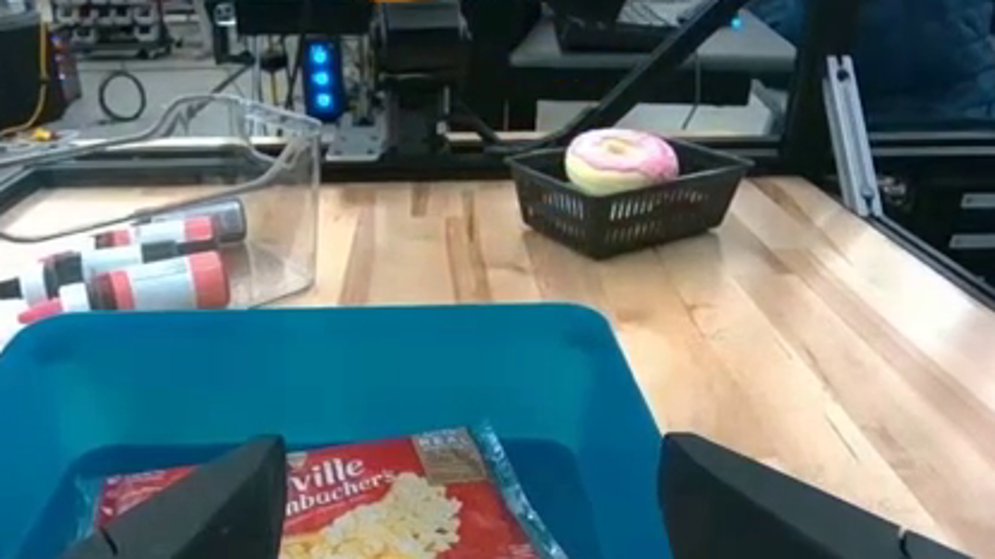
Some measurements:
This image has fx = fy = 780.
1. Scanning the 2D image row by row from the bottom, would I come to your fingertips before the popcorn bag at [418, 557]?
No.
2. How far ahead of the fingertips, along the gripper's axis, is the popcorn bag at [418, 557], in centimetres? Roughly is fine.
14 cm in the pointing direction.
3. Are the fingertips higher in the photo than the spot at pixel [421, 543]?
Yes.
